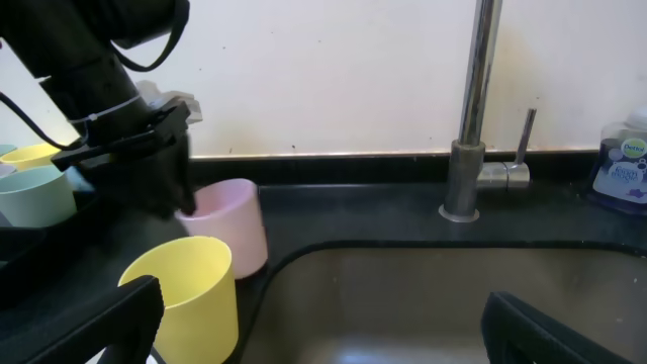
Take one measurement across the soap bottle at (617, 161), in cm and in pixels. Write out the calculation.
Physical size ≈ 12.0 cm
Edge pixels: (617, 122), (617, 209)
Apparent size = 209 − 122 = 87 px
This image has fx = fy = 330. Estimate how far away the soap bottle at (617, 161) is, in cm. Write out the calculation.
Distance from the camera = focal length × physical size / apparent size = 330 × 12.0 / 87 = 45.5 cm
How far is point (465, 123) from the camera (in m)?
0.397
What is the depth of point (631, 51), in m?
0.459
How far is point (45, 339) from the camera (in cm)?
6.3
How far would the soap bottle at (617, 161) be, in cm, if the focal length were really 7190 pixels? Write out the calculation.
Distance from the camera = focal length × physical size / apparent size = 7190 × 12.0 / 87 = 991.7 cm
